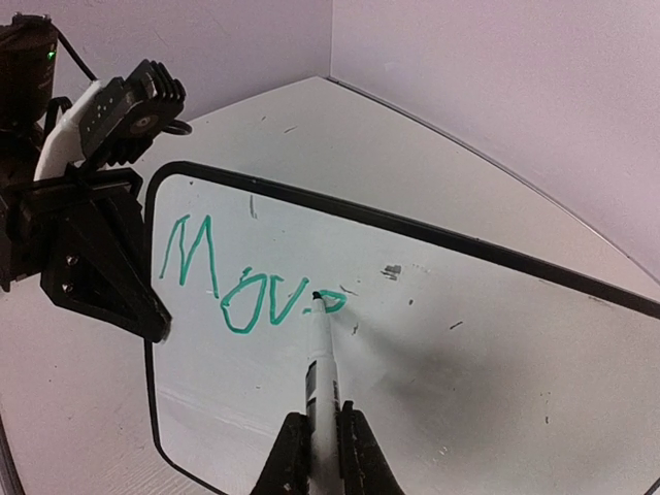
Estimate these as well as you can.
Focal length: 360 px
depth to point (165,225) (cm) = 14.8
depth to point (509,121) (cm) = 48.6
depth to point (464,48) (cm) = 48.0
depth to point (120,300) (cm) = 16.2
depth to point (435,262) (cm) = 11.5
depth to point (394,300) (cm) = 12.3
